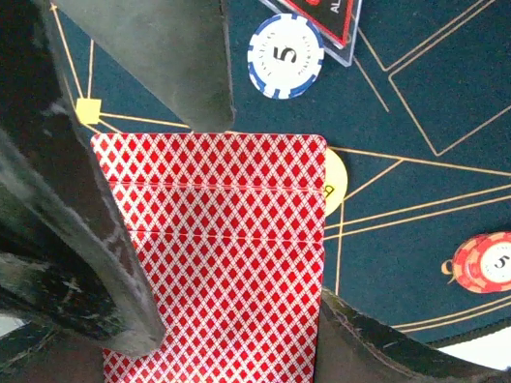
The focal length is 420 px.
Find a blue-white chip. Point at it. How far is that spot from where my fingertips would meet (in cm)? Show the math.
Where the fingertips would meet: at (205, 283), depth: about 14.9 cm
Blue-white chip: at (285, 50), depth: about 22.1 cm
Ahead = object depth - fingertip depth = 22.1 - 14.9 = 7.2 cm
Right of the fingertips: about 4.2 cm
Down from the fingertips: about -11.5 cm
Straight-line distance = sqrt(ahead^2 + right^2 + down^2) = sqrt(7.2^2 + 4.2^2 + (-11.5)^2) = 14.2 cm
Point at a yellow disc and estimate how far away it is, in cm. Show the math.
Position in the image: (333, 189)
Opposite edges: (335, 210), (337, 155)
Size in the image = sqrt((337 - 335)^2 + (210 - 155)^2) = 55 px
True size: about 3.5 cm
Distance from the camera = focal length * true size / size in the image = 420 * 3.5 / 55 = 26.7 cm
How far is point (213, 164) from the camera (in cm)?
10.9
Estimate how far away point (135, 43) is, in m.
0.139
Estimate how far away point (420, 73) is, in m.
0.249
